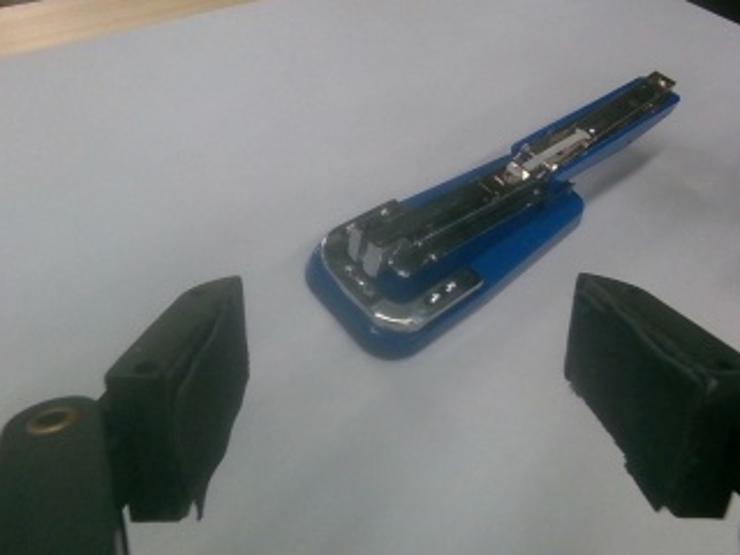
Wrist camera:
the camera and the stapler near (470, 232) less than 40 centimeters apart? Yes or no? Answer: Yes.
